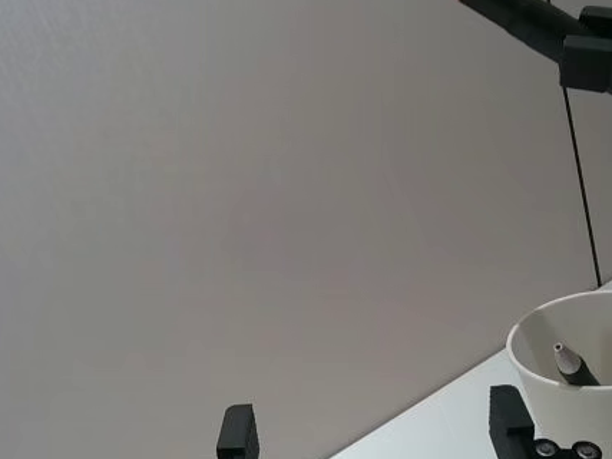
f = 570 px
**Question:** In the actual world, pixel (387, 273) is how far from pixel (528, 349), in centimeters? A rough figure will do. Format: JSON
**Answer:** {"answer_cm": 14}

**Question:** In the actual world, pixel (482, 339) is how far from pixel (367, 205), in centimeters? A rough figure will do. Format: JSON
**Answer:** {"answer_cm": 16}

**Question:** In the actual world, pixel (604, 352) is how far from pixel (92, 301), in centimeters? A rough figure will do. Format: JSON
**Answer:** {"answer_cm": 29}

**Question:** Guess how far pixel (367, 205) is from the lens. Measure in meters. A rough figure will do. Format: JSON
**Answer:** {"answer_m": 0.40}

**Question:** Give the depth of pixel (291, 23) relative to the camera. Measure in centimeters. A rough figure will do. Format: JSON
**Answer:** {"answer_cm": 36}

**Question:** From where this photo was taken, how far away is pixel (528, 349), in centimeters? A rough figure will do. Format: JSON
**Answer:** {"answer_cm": 29}

